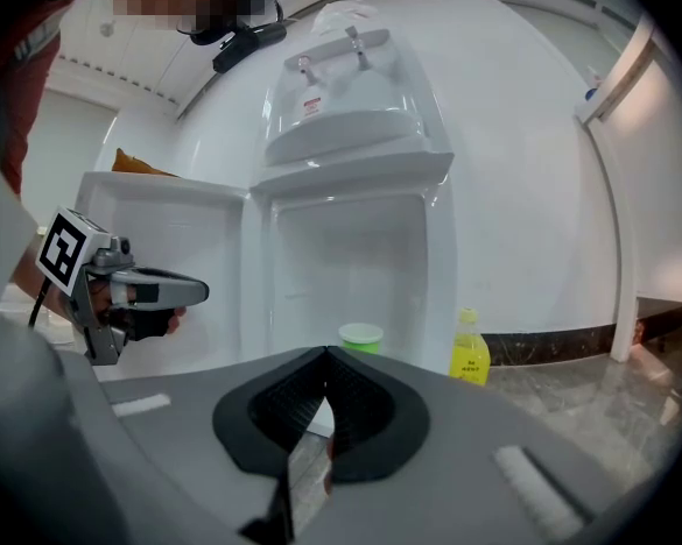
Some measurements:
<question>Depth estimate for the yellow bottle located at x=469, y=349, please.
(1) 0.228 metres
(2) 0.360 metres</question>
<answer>1</answer>
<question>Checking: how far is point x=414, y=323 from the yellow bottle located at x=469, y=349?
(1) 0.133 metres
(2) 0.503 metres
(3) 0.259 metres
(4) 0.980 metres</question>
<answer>1</answer>
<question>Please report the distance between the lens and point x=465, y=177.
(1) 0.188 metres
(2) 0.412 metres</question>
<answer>2</answer>
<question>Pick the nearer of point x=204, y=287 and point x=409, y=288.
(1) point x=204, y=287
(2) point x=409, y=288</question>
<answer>1</answer>
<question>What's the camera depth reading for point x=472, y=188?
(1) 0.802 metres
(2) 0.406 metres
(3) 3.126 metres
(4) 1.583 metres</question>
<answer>2</answer>
